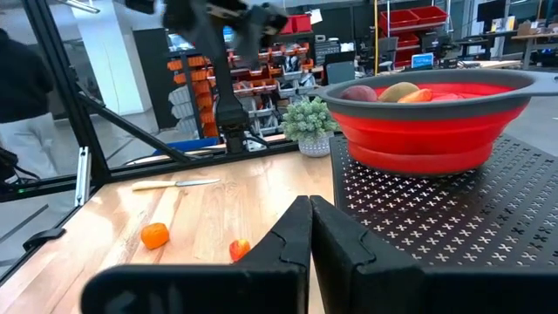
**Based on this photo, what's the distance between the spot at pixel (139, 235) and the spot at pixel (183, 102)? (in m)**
That's roughly 2.44 meters.

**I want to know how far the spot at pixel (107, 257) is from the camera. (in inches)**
Roughly 17 inches.

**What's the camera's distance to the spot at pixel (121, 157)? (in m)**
The camera is 3.53 meters from the spot at pixel (121, 157).

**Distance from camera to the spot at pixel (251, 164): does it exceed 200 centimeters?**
No

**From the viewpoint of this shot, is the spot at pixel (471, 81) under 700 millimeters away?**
Yes

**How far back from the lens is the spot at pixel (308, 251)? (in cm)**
The depth is 6 centimeters.

